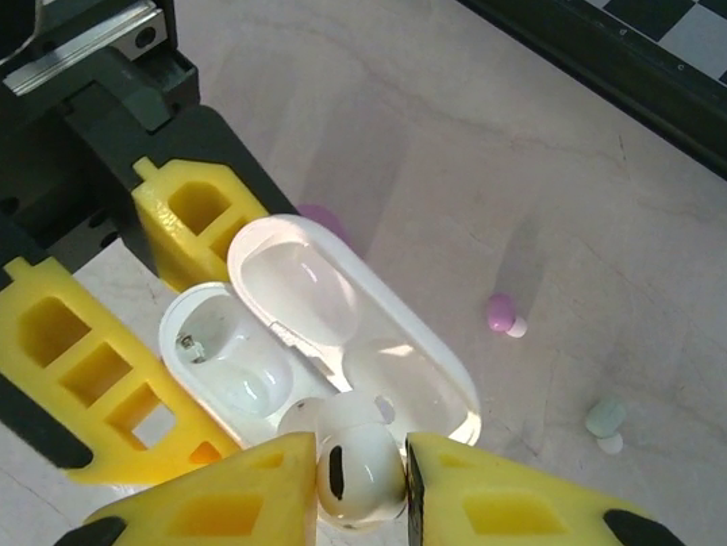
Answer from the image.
Based on this photo, what's the distance between point (x=672, y=488) and point (x=360, y=288) in centimeters? Answer: 26.0 cm
Tell me the distance between the camera and point (x=387, y=431). Give it in centimeters. Answer: 9.0 cm
Estimate the real-world distance between point (x=672, y=425) and point (x=387, y=431). Give it in centimeters. Answer: 25.7 cm
Looking at this photo, what's the depth of point (x=661, y=80) in centimeters? Answer: 31.1 cm
need distance point (x=400, y=208) to point (x=487, y=168)
Give it in centimeters. Answer: 6.2 cm
